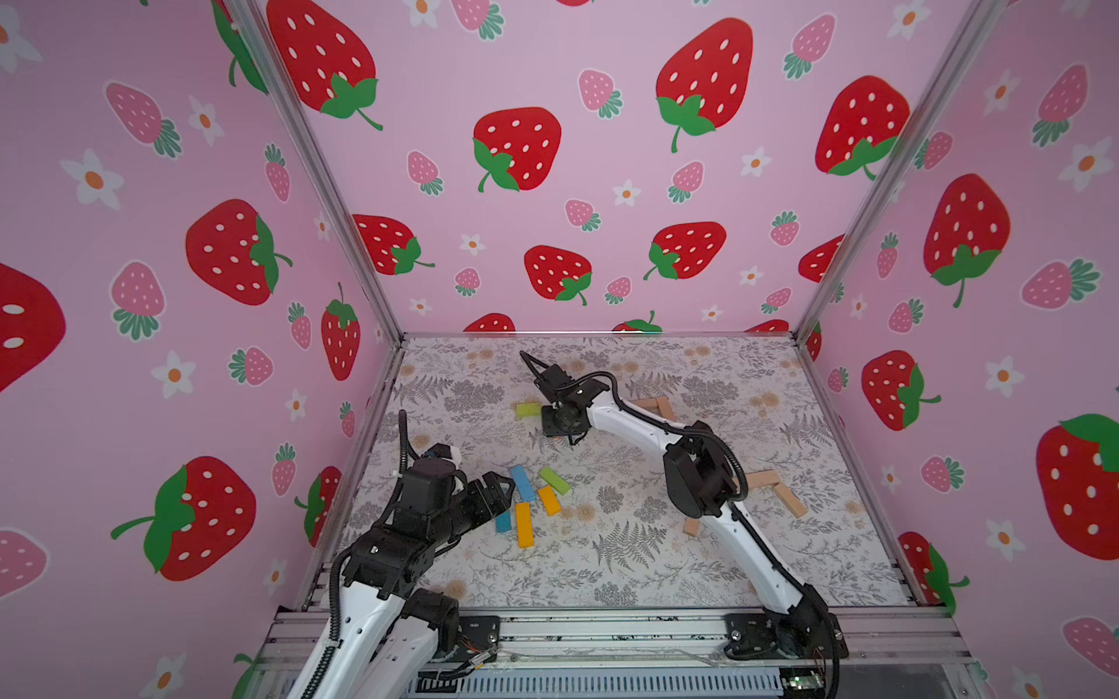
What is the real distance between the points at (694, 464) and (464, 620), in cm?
49.9
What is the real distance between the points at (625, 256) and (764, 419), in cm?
53.6
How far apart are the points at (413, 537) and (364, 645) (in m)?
0.125
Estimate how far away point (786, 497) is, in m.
0.916
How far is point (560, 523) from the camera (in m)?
0.889
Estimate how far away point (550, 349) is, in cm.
119.7
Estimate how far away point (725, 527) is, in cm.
64.3
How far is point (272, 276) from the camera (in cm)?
77.3
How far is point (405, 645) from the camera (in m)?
0.598
